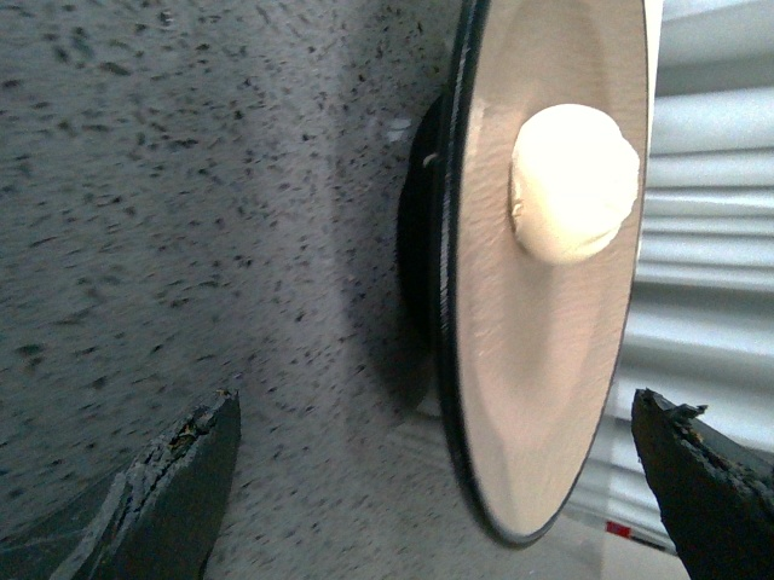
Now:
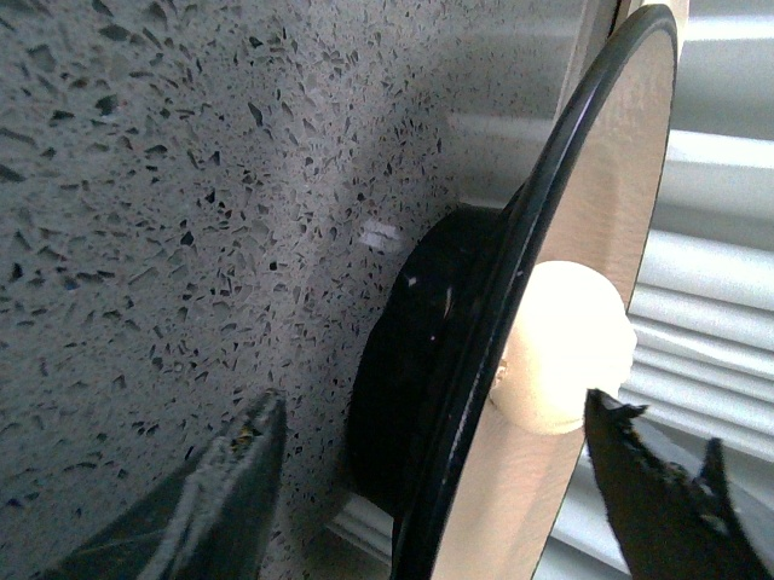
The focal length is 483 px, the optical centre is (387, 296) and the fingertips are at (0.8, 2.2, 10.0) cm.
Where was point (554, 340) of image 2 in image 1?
[555, 171]
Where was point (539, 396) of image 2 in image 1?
[555, 222]
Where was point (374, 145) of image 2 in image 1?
[361, 32]
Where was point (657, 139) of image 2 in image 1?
out of view
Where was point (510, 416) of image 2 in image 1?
[540, 252]
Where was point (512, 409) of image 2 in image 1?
[536, 243]
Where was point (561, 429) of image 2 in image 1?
[590, 249]
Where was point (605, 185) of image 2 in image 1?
[584, 31]
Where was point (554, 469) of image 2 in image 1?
[610, 295]
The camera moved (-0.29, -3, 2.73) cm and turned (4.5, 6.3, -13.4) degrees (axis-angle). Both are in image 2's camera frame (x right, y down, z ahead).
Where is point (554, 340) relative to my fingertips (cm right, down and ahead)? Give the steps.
In image 1: (555, 171)
Lens distortion: small
With the camera's turn undone = (555, 171) rotated by (-4.5, -6.3, 13.4) degrees = (515, 248)
Parallax in y = 248 - 340 = -92 px
Pixels from centre = 248 - 296 = -48 px
Depth = (focal length · move down - pixels from centre · move ahead) / parallax = (483 · (-3) - (-48) · 2.73) / (-92) = (-1449 - (-131.04)) / (-92) = -1317.96 / (-92) = 14.3 cm
Right of the camera = (x - centre x) · depth / focal length = (554 - 387) · 14.3 / 483 = 4.9 cm
Down from the camera = (y - centre y) · depth / focal length = (340 - 296) · 14.3 / 483 = 1.3 cm
Offset = (right, down, depth) - fingertips = (4.9, 1.3, 14.3) - (0.8, 2.2, 10.0) = (4.1, -0.9, 4.3) cm
Between the fingers? no
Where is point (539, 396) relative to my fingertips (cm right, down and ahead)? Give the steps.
In image 1: (555, 222)
Lens distortion: small
With the camera's turn undone = (555, 222) rotated by (-4.5, -6.3, 13.4) degrees = (505, 295)
Parallax in y = 295 - 396 = -101 px
Pixels from centre = 295 - 296 = -1 px
Depth = (focal length · move down - pixels from centre · move ahead) / parallax = (483 · (-3) - (-1) · 2.73) / (-101) = (-1449 - (-2.73)) / (-101) = -1446.27 / (-101) = 14.3 cm
Right of the camera = (x - centre x) · depth / focal length = (539 - 387) · 14.3 / 483 = 4.5 cm
Down from the camera = (y - centre y) · depth / focal length = (396 - 296) · 14.3 / 483 = 3.0 cm
Offset = (right, down, depth) - fingertips = (4.5, 3.0, 14.3) - (0.8, 2.2, 10.0) = (3.7, 0.8, 4.3) cm
Between the fingers? no
